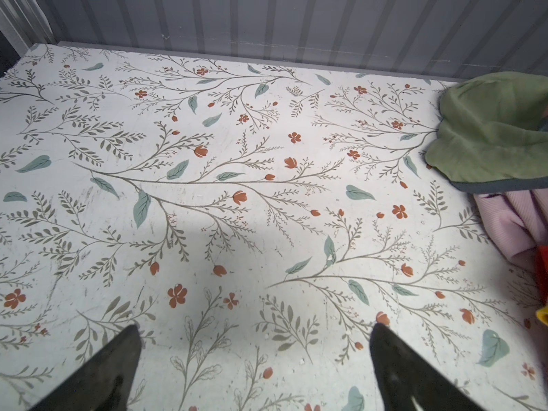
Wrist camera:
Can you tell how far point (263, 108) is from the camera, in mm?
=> 313 mm
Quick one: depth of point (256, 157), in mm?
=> 270 mm
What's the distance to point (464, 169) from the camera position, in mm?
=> 274 mm
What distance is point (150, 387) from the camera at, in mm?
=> 157 mm
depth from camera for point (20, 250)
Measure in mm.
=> 184 mm
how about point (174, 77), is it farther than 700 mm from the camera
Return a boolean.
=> false
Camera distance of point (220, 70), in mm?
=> 340 mm
